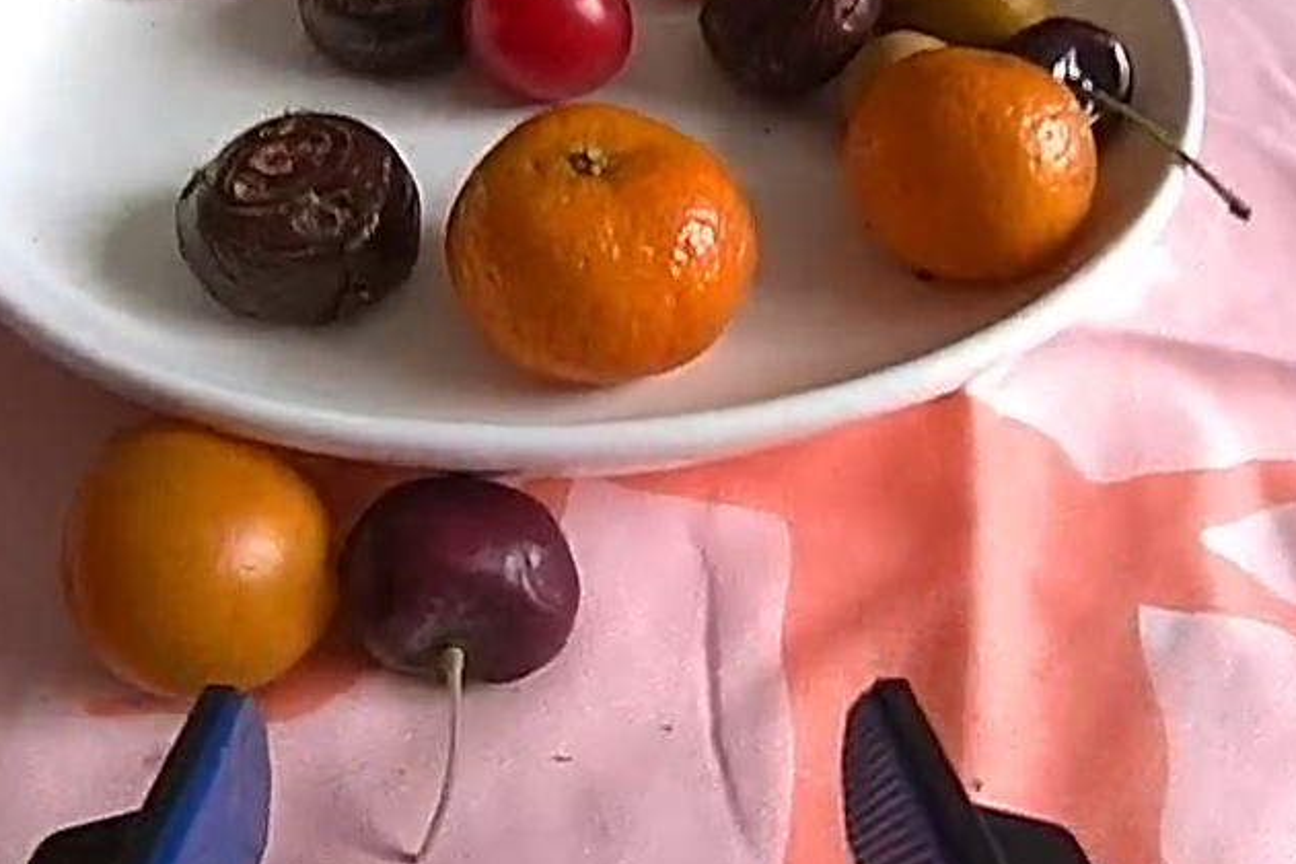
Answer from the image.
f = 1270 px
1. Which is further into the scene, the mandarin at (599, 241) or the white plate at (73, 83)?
The white plate
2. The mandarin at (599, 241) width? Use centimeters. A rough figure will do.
~4cm
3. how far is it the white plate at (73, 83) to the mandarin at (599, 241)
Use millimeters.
~140mm
